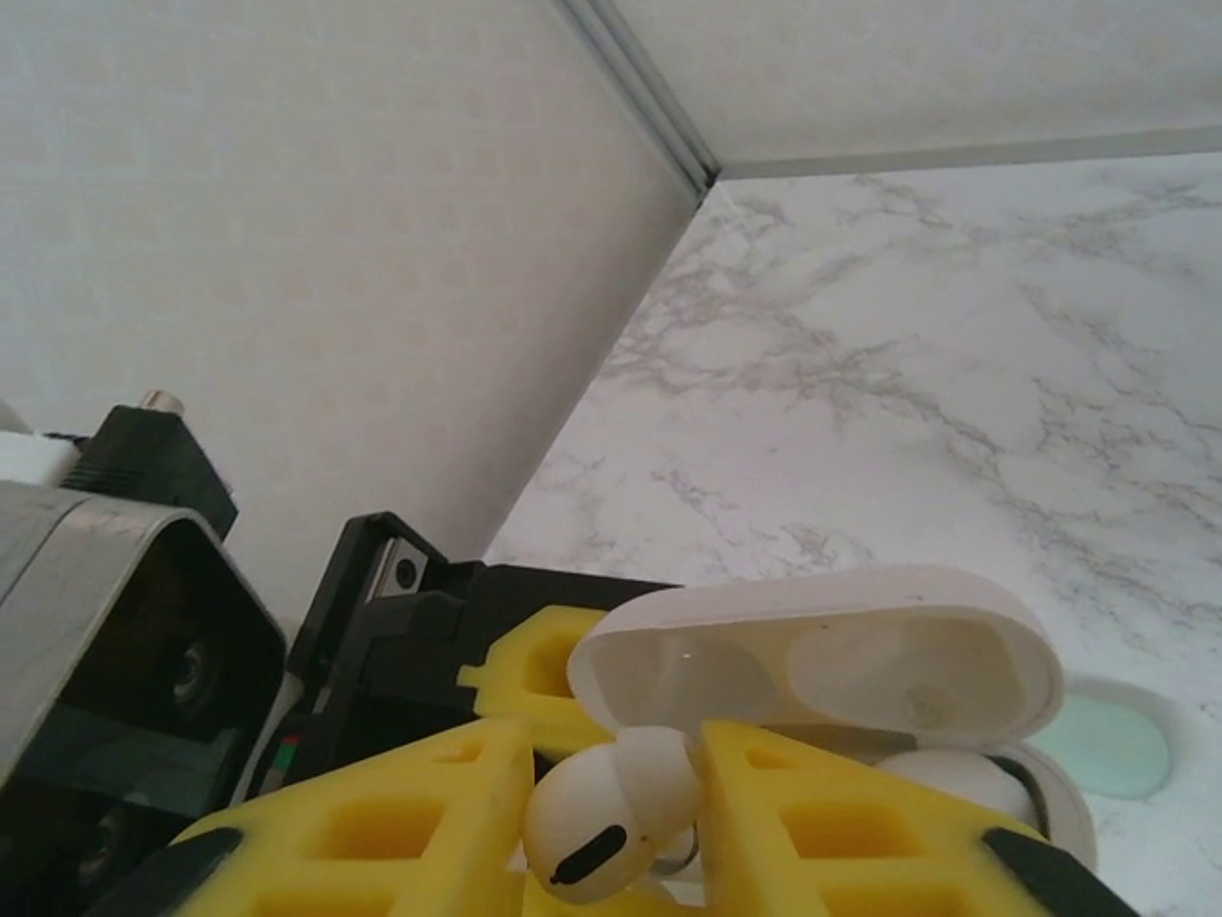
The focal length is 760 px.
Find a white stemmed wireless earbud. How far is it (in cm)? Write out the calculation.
Location: (617, 801)
Edge pixels: (527, 861), (693, 768)
Size in the image = √((693 − 527)² + (861 − 768)²) = 190 px
Physical size ≈ 2.2 cm
Distance from the camera = focal length × physical size ÷ size in the image = 760 × 2.2 ÷ 190 = 8.8 cm
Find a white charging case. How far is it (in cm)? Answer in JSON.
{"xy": [875, 663], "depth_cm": 9.1}
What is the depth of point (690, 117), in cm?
79.7
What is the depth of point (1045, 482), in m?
0.44
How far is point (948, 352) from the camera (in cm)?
52.4
